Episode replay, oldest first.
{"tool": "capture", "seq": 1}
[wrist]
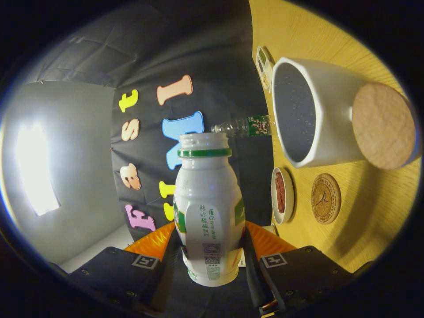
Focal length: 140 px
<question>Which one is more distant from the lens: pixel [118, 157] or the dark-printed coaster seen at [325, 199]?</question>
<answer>pixel [118, 157]</answer>
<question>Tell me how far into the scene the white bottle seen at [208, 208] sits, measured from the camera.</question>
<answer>around 3.5 inches</answer>
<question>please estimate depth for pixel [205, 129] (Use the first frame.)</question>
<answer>around 27.8 inches</answer>
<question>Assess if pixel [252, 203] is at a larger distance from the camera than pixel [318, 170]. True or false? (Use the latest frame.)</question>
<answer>true</answer>
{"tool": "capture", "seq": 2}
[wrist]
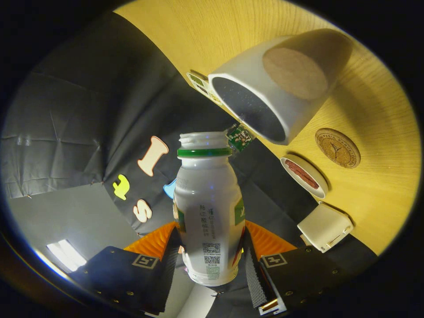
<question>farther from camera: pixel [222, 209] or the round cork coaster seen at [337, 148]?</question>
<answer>the round cork coaster seen at [337, 148]</answer>
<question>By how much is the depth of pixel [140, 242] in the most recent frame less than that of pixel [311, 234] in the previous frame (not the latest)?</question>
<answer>4.4 inches</answer>
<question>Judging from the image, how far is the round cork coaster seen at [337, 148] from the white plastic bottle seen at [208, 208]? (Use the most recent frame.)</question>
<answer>around 7.8 inches</answer>
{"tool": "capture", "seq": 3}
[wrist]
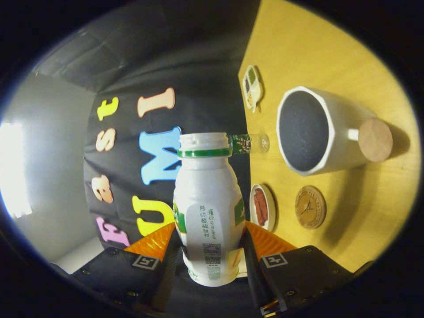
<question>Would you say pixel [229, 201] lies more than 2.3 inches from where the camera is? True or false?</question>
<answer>true</answer>
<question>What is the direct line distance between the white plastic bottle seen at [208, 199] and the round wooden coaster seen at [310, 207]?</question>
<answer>around 7.5 inches</answer>
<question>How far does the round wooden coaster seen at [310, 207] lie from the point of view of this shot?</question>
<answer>around 7.0 inches</answer>
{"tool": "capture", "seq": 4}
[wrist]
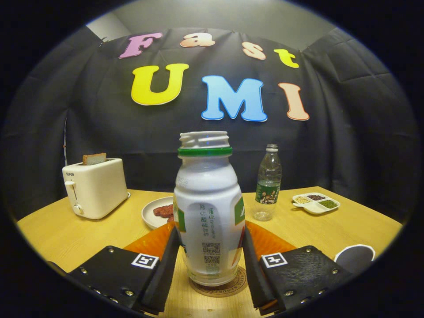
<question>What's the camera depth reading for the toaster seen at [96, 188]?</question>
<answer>around 9.6 inches</answer>
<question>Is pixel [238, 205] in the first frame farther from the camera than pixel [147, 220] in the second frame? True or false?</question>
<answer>false</answer>
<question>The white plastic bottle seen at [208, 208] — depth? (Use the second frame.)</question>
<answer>around 3.5 inches</answer>
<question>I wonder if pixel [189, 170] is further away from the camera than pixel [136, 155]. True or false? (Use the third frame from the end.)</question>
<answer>false</answer>
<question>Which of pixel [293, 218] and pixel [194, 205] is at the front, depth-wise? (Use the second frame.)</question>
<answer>pixel [194, 205]</answer>
